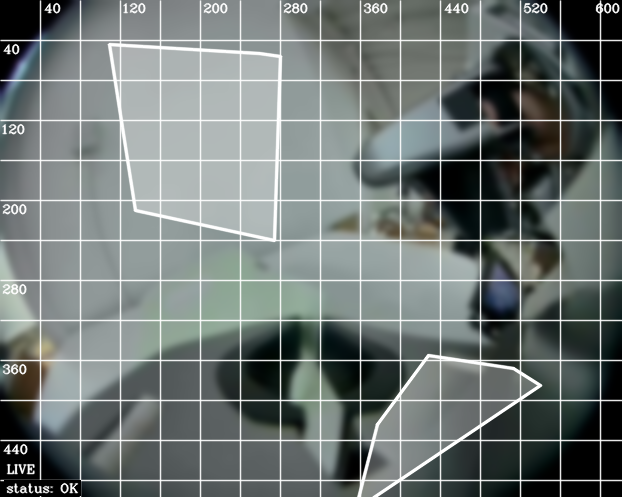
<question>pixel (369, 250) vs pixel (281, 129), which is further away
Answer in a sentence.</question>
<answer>Of pixel (369, 250) and pixel (281, 129), the more remote from the camera is pixel (281, 129).</answer>
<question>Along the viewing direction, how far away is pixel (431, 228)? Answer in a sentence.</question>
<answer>In this image, the depth of pixel (431, 228) is roughly 105.7 in.</answer>
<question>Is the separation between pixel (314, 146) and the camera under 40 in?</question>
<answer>yes</answer>
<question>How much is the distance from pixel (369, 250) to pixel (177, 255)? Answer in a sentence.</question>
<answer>A string stretched from pixel (369, 250) to pixel (177, 255) would measure 24.5 in.</answer>
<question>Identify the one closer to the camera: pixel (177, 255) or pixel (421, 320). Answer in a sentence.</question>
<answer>In this photo, of pixel (177, 255) and pixel (421, 320), the one closer to the camera is pixel (421, 320).</answer>
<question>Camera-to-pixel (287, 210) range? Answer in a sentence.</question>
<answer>Pixel (287, 210) has a depth from the camera of 26.8 in.</answer>
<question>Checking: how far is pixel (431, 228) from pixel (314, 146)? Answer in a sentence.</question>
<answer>Pixel (314, 146) lies at a distance from pixel (431, 228) of about 130.9 in.</answer>
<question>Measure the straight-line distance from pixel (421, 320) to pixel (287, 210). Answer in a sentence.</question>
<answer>From pixel (421, 320) to pixel (287, 210) it is 25.2 in.</answer>
